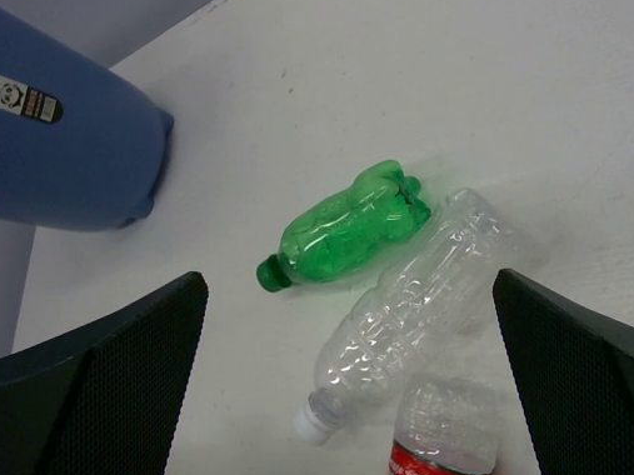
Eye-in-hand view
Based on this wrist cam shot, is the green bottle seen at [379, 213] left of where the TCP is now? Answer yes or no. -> no
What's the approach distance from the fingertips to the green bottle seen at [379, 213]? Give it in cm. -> around 14.4 cm
